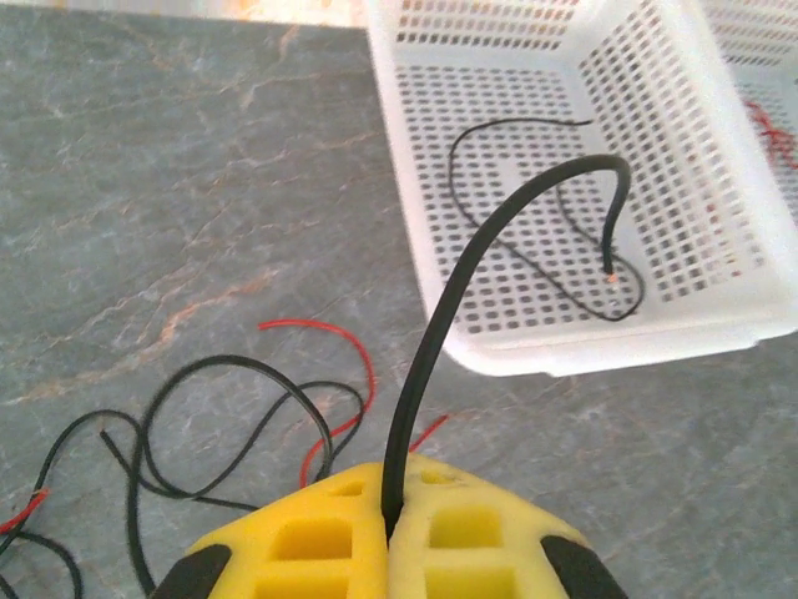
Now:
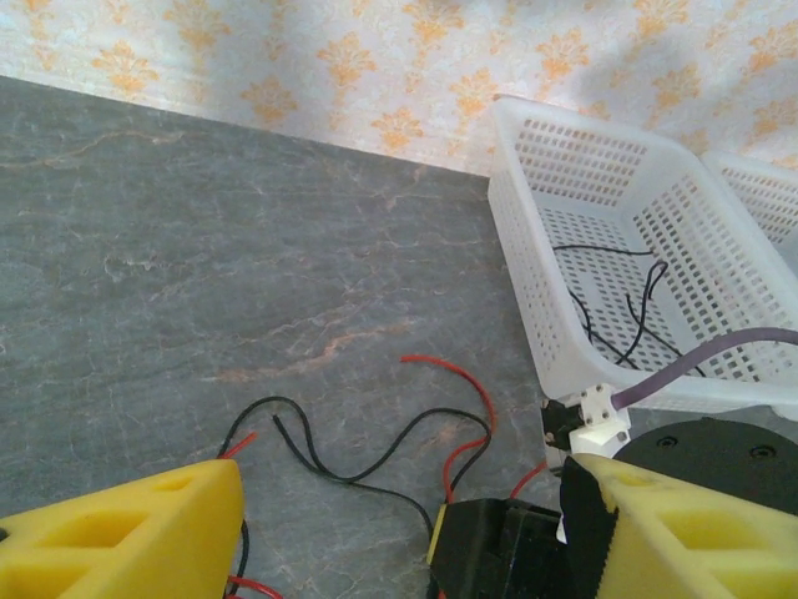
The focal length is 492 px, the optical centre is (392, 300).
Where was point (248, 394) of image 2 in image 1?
[68, 410]
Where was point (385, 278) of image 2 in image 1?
[239, 216]
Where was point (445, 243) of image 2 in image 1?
[322, 148]
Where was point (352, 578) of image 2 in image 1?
out of view
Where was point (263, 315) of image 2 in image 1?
[78, 299]
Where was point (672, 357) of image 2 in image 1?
[608, 260]
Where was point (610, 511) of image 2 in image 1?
on the gripper
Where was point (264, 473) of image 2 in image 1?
[96, 503]
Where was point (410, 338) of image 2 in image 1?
[272, 295]
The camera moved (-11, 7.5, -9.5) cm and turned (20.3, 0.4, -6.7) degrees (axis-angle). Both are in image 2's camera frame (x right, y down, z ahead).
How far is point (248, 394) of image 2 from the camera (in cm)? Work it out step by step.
Match in image 1: (68, 410)
Lens distortion: small
With the camera's turn undone = (68, 410) rotated by (-20.3, -0.4, 6.7) degrees = (-8, 570)
Parallax in x = -8 - 248 = -256 px
Pixels from centre = -8 - 392 = -400 px
Depth = (focal length * move right - pixels from centre * move ahead) / parallax = (492 * (-11) - (-400) * (-9.5)) / (-256) = (-5412 - 3800) / (-256) = -9212 / (-256) = 36.0 cm
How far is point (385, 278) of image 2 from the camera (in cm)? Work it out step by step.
Match in image 1: (239, 216)
Lens distortion: small
With the camera's turn undone = (239, 216) rotated by (-20.3, -0.4, 6.7) degrees = (236, 374)
Parallax in x = 236 - 385 = -149 px
Pixels from centre = 236 - 392 = -156 px
Depth = (focal length * move right - pixels from centre * move ahead) / parallax = (492 * (-11) - (-156) * (-9.5)) / (-149) = (-5412 - 1482) / (-149) = -6894 / (-149) = 46.3 cm
